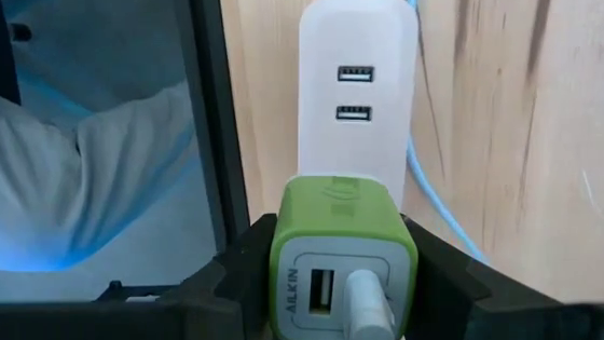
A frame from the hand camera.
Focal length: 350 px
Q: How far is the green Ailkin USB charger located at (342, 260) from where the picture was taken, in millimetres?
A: 74mm.
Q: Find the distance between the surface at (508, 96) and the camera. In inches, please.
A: 5.9in.
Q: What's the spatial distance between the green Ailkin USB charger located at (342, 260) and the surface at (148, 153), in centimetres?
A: 41.1cm.
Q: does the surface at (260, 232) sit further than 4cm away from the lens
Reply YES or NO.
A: YES.
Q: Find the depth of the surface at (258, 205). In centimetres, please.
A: 17.5cm.
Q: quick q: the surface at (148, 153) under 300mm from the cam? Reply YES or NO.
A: NO.
